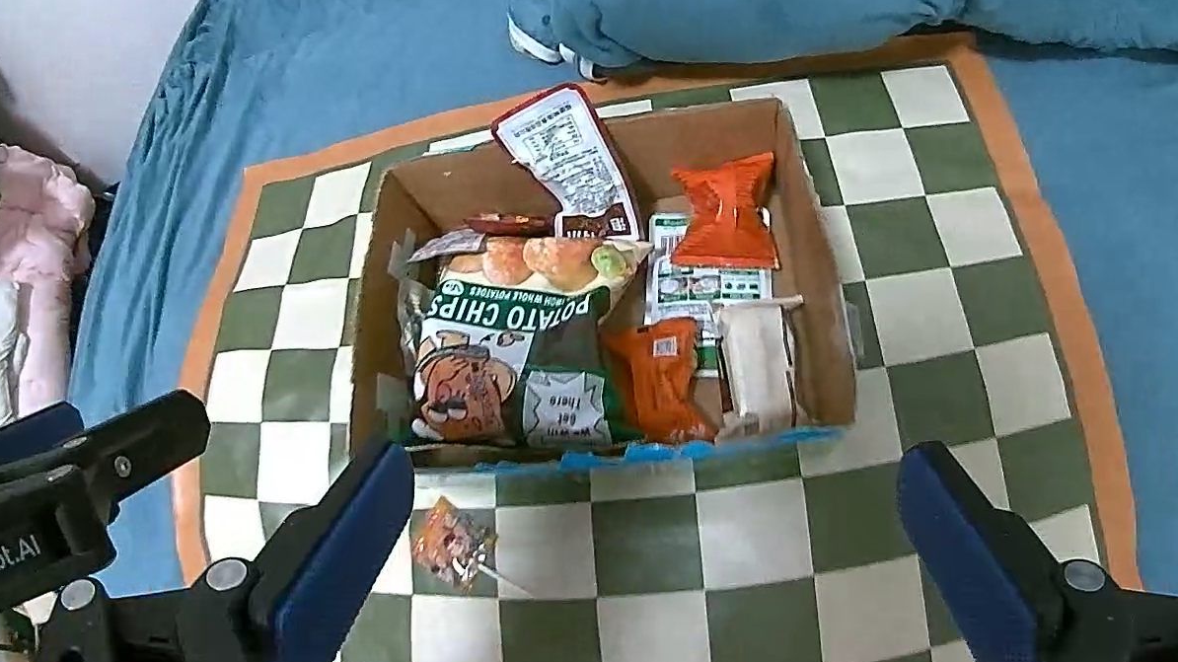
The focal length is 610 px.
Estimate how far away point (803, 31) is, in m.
0.48
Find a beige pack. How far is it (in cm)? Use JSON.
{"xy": [757, 364], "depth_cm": 42.6}
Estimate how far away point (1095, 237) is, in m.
0.46
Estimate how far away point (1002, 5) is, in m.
0.45
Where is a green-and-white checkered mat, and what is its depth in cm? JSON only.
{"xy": [707, 640], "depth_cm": 37.6}
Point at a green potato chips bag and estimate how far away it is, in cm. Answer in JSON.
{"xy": [510, 354], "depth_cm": 41.3}
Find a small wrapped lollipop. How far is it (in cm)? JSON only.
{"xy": [453, 542], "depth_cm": 43.3}
